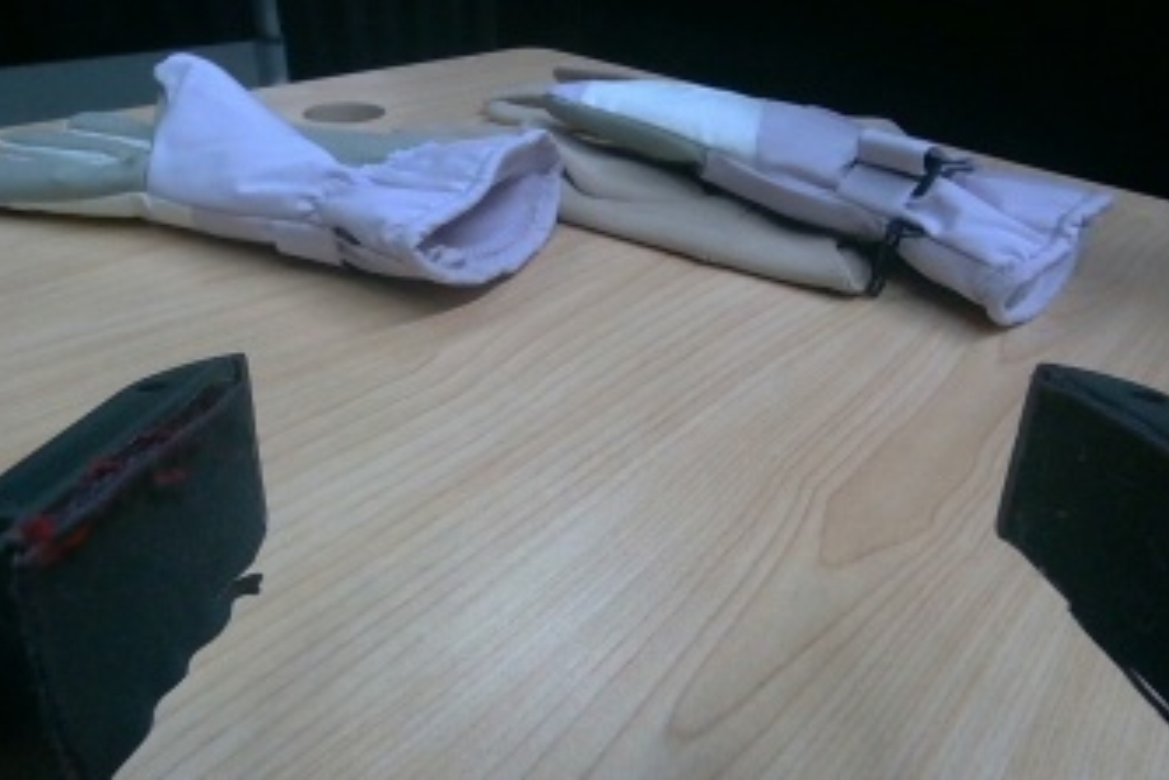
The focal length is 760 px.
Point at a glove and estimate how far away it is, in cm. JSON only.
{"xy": [985, 229], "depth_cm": 27.1}
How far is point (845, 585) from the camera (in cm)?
17.1
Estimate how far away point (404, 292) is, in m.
0.277
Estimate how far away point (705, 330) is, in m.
0.264
